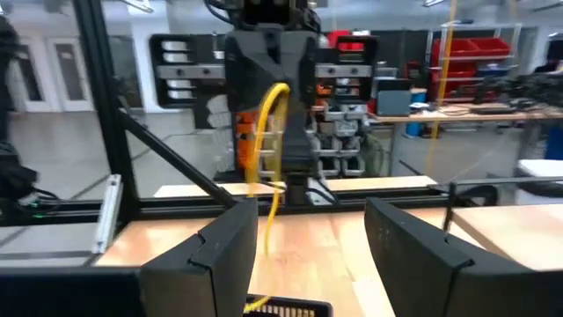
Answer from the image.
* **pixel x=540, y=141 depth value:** 2.3 m
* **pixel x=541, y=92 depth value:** 2.3 m
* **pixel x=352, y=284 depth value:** 0.4 m
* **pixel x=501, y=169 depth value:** 2.8 m
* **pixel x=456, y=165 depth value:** 2.9 m
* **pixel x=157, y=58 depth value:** 0.2 m
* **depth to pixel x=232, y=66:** 0.2 m
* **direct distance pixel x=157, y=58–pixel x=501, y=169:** 3.4 m
